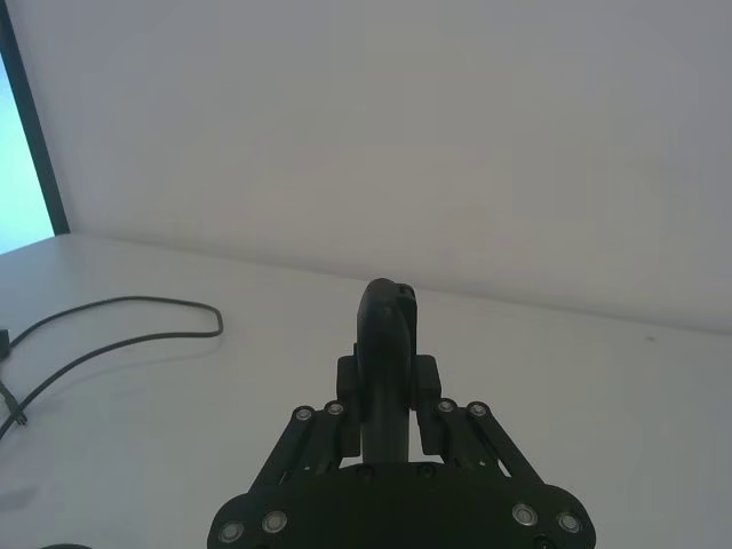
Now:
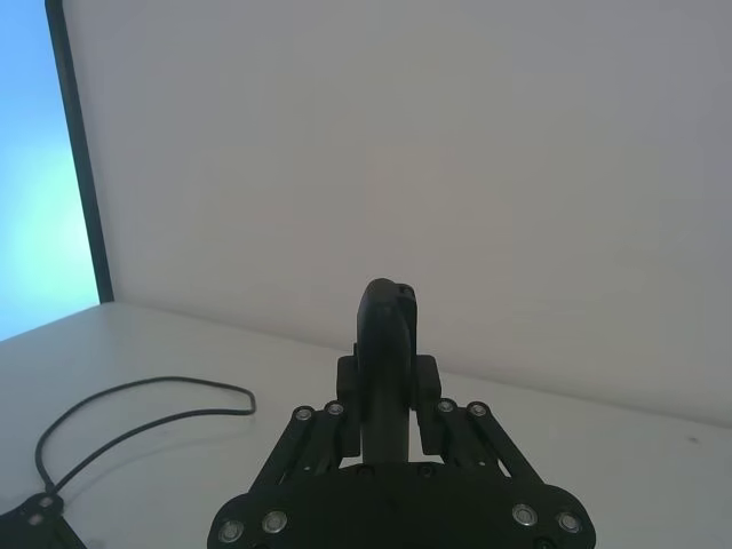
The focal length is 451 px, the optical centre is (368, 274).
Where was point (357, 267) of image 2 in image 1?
[323, 183]
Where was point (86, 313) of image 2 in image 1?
[39, 246]
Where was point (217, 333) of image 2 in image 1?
[182, 258]
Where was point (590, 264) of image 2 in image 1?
[560, 171]
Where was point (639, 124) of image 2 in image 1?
[614, 14]
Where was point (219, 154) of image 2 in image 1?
[169, 64]
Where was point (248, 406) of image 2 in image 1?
[215, 327]
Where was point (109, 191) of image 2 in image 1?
[51, 111]
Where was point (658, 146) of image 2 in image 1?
[632, 40]
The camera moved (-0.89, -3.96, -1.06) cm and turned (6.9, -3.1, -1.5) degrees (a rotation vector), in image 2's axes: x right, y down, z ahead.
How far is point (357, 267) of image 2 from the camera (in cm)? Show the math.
In image 1: (323, 183)
Lens distortion: small
Without the rotation = (323, 183) rotated by (-6.9, 3.1, 1.5) degrees = (350, 238)
Shift in y = 238 - 267 = -29 px
Pixels from centre = 238 - 274 = -36 px
Depth = (focal length * move down - pixels from centre * move ahead) / shift = (451 * (-3.96) - (-36) * (-1.06)) / (-29) = (-1785.96 - 38.16) / (-29) = -1824.12 / (-29) = 62.9 cm
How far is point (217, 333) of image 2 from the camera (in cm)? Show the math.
In image 1: (182, 258)
Lens distortion: small
Without the rotation = (182, 258) rotated by (-6.9, 3.1, 1.5) degrees = (209, 308)
Shift in y = 308 - 333 = -25 px
Pixels from centre = 308 - 274 = 34 px
Depth = (focal length * move down - pixels from centre * move ahead) / shift = (451 * (-3.96) - 34 * (-1.06)) / (-25) = (-1785.96 - (-36.04)) / (-25) = -1749.92 / (-25) = 70.0 cm
